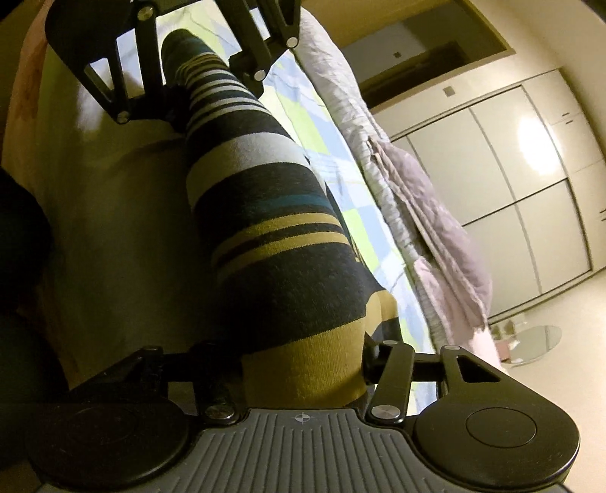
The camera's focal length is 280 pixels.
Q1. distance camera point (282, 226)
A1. About 10.3 cm

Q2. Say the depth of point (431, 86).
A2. About 177.8 cm

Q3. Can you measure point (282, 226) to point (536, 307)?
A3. About 260.4 cm

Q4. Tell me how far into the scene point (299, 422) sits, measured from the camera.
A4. About 5.5 cm

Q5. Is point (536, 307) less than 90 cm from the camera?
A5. No

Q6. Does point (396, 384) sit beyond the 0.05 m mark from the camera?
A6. Yes

